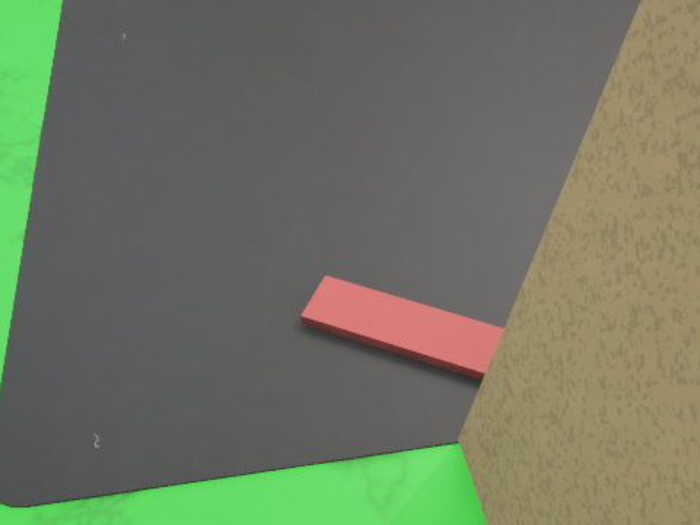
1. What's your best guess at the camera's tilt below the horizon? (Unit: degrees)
46°
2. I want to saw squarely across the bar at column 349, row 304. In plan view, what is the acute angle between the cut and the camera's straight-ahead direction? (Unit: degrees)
24°
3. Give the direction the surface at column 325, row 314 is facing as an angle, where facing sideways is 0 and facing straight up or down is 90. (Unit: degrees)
89°
